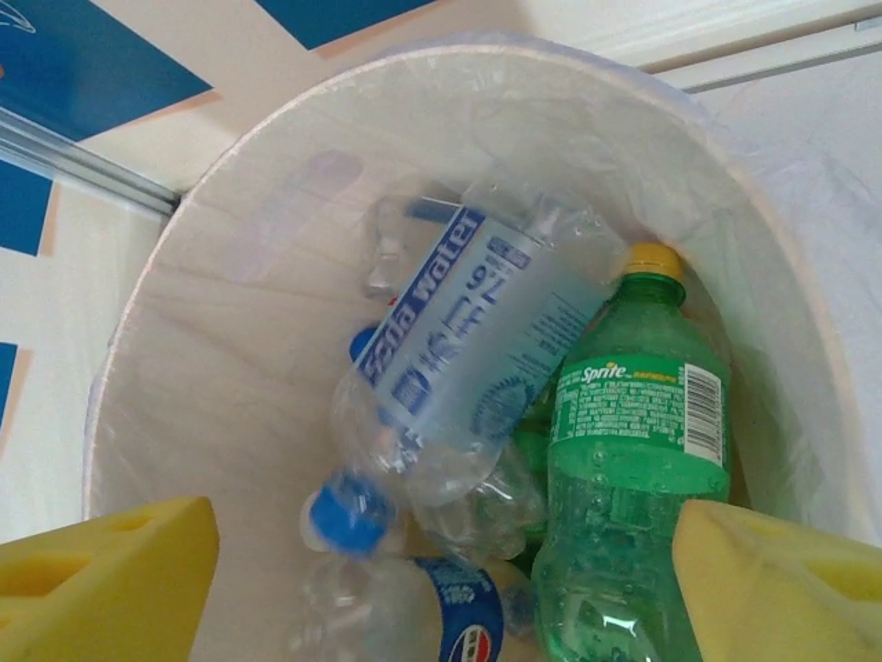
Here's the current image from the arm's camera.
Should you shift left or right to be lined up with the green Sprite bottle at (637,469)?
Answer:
right
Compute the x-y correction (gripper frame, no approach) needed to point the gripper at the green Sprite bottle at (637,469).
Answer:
right 6.0 cm / down 4.2 cm
